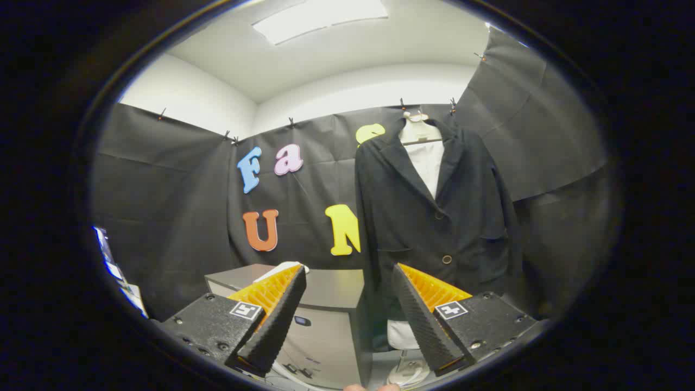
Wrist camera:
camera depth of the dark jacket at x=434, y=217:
0.419 m
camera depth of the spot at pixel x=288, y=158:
1.079 m
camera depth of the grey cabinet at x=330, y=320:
0.307 m
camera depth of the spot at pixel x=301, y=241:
0.983 m
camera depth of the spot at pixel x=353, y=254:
0.927 m
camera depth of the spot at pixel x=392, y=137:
0.499 m
